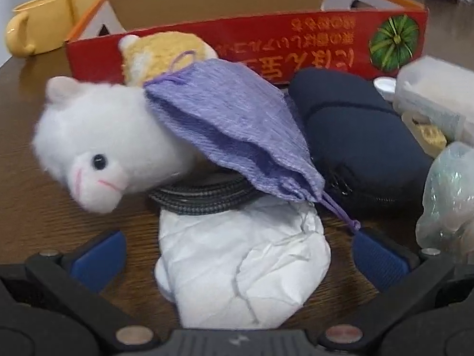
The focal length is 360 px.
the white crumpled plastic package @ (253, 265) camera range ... 13.6 centimeters
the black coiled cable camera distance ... 17.5 centimeters
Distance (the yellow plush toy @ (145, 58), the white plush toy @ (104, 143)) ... 7.8 centimeters
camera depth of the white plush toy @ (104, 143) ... 14.7 centimeters
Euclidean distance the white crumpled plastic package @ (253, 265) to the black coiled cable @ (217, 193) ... 4.9 centimeters
